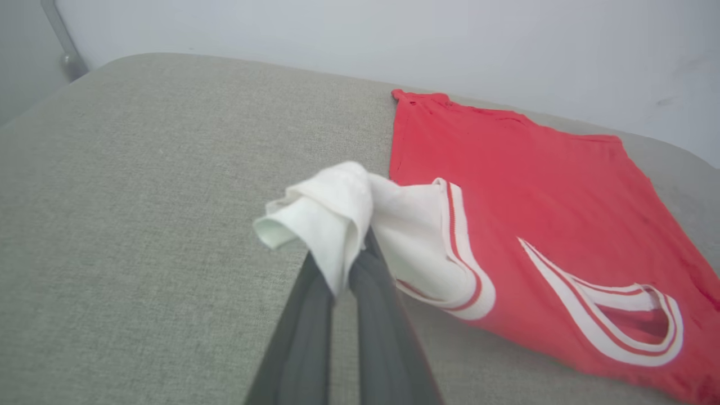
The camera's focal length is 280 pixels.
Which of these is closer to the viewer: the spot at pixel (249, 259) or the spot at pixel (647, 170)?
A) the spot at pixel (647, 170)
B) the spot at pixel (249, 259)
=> B
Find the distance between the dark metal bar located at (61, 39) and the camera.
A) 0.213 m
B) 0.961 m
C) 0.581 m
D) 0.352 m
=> C
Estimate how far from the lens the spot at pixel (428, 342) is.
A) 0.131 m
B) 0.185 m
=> B
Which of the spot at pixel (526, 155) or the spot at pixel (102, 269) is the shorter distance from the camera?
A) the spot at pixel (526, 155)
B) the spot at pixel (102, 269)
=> B
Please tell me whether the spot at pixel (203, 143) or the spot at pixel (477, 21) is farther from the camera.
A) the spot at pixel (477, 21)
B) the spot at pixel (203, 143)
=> A
